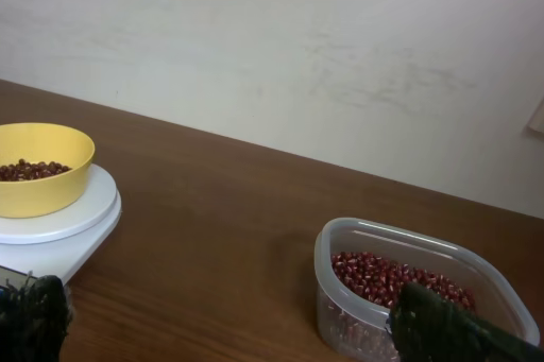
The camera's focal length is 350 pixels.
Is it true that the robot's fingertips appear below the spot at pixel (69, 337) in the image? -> No.
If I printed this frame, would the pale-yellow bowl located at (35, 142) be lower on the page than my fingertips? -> No.
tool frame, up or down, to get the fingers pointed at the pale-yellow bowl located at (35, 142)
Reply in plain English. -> In the end effector's frame, pointing straight at the pale-yellow bowl located at (35, 142) requires the gripper to move down.
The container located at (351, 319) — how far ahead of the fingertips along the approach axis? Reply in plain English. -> Measured along the approach axis, the fingertips are short of the container located at (351, 319) by 11.0 centimeters.
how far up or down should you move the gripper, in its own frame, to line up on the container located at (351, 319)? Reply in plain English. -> The up/down move of the end effector in its own frame that lines it up with the container located at (351, 319) is 13.0 centimeters down.
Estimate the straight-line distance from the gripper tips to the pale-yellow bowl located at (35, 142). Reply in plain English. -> The gap from the gripper tips to the pale-yellow bowl located at (35, 142) is around 35.0 centimeters.
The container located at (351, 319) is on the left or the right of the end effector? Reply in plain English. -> To reach the container located at (351, 319), the hand has to go right.
